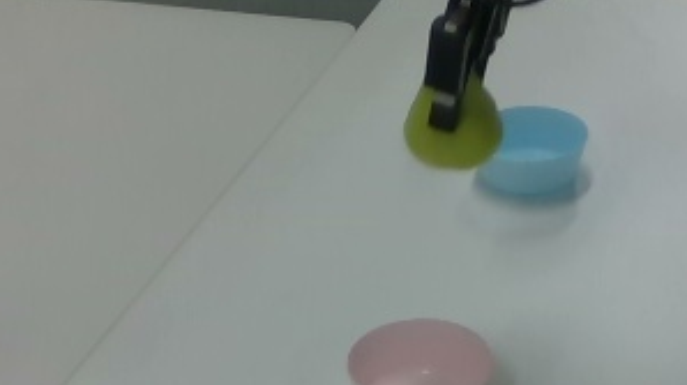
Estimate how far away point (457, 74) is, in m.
1.014
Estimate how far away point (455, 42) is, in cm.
99.1
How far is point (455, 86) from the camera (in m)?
1.021
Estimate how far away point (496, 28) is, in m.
1.067
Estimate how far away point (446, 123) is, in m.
1.064
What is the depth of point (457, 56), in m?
0.999
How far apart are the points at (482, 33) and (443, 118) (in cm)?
7.2
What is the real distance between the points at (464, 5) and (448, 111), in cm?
8.5
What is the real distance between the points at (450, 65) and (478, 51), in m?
0.035
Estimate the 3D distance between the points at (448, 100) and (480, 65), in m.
0.067
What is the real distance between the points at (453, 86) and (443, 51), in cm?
2.7
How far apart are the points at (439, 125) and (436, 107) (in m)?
0.016
